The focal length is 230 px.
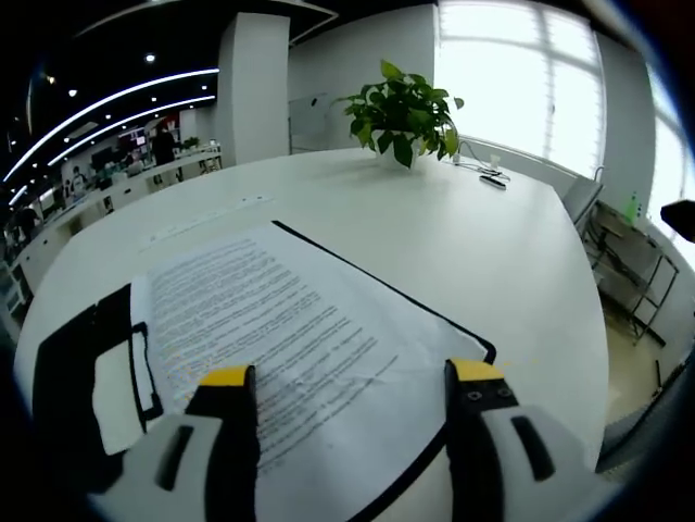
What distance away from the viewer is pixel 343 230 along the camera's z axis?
30.0 centimetres

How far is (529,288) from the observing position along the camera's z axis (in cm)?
19.8

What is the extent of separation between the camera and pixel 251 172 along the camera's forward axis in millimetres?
678

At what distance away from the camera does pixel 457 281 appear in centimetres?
21.2

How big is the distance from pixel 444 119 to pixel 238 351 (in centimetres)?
74.0

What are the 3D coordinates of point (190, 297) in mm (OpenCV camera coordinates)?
(-142, 33, 166)

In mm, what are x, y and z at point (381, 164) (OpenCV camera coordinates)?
(103, -312, 696)

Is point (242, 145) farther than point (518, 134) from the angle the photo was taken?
Yes

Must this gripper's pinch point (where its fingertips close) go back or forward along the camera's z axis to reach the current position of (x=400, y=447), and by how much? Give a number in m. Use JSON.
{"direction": "back", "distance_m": 0.036}

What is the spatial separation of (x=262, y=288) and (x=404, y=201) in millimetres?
313

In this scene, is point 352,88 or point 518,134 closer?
point 518,134

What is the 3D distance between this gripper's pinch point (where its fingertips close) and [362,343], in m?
0.02

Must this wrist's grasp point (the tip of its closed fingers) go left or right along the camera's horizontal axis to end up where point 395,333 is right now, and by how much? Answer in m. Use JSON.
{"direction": "right", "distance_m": 0.027}

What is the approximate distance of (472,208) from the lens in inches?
16.07

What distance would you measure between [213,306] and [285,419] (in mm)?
112

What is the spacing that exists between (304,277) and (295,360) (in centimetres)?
8.2

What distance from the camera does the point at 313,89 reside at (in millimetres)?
2681

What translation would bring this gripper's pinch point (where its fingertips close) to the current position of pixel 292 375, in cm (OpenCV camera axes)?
(-3.6, 0.7, 0.1)

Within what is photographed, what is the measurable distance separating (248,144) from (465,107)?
7.711ft

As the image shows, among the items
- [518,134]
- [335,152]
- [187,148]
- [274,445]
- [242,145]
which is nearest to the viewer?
[274,445]

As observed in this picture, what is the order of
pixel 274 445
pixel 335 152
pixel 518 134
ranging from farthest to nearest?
pixel 518 134 → pixel 335 152 → pixel 274 445

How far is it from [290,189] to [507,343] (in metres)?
0.47

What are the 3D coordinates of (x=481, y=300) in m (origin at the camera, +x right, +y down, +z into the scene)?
(0.123, 0.037, 0.186)

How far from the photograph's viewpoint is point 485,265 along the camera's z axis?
23.4cm

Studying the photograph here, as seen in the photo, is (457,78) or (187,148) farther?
(187,148)

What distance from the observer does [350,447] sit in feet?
0.27

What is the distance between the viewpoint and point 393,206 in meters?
0.38
